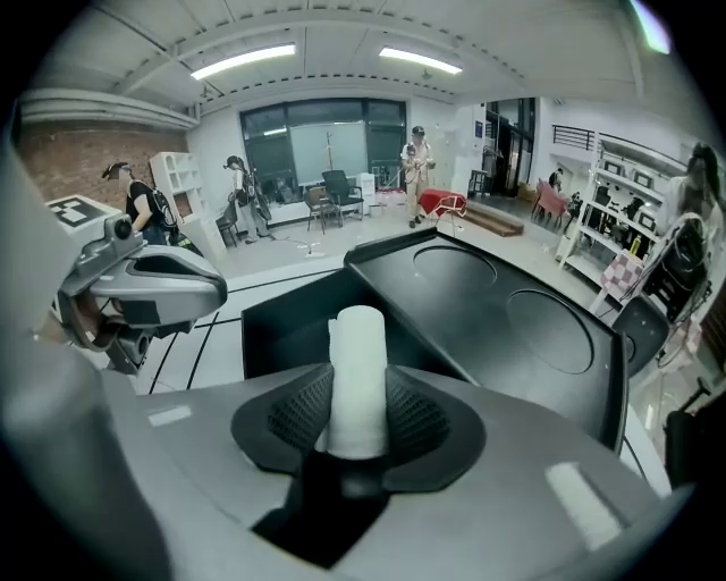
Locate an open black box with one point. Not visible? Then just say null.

278,323

